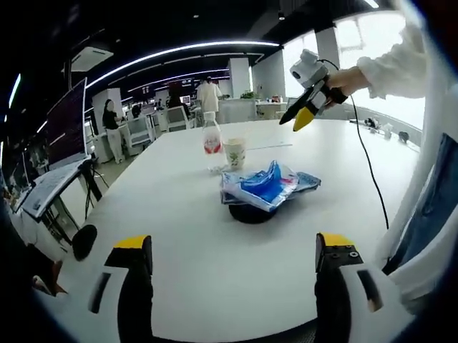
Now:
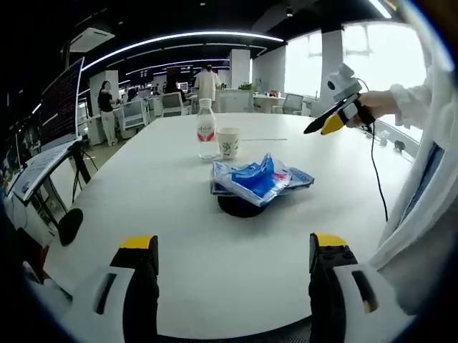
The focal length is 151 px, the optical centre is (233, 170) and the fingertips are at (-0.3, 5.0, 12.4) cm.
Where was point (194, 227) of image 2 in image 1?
[206, 237]
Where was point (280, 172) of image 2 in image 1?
[287, 177]
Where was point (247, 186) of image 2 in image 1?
[255, 193]
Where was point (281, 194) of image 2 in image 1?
[289, 198]
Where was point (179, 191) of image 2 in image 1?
[190, 203]
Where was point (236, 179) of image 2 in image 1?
[245, 187]
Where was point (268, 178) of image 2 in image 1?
[275, 184]
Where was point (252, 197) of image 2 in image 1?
[261, 203]
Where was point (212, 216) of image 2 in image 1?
[223, 224]
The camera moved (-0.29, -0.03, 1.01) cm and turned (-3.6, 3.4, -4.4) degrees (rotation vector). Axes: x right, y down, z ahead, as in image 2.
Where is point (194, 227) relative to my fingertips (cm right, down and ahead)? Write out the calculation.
Match in image 1: (206, 237)
Lens distortion: small
With the camera's turn undone = (206, 237) rotated by (3.6, -3.4, 4.4) degrees = (193, 224)
Shift in y = 224 - 227 = -3 px, too small to triangulate
Depth by eye ≈ 23.7 cm
Right of the camera ≈ -6.7 cm
Down from the camera ≈ 9.8 cm
Offset = (right, down, depth) - fingertips = (-6.7, 9.8, 23.7) - (-0.3, 5.0, 12.4) = (-6.4, 4.8, 11.3) cm
Would the fingertips close on that exact spot? no
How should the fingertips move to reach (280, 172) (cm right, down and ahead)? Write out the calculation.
Match in image 1: (287, 177)
Lens distortion: small
With the camera's turn undone = (287, 177) rotated by (3.6, -3.4, 4.4) degrees = (277, 171)
Shift in x = 277 - 280 = -3 px, too small to triangulate
Depth by eye ≈ 30.7 cm
Right of the camera ≈ 9.7 cm
Down from the camera ≈ 0.5 cm
Offset = (right, down, depth) - fingertips = (9.7, 0.5, 30.7) - (-0.3, 5.0, 12.4) = (10.0, -4.5, 18.3) cm
Would the fingertips close on that exact spot? no
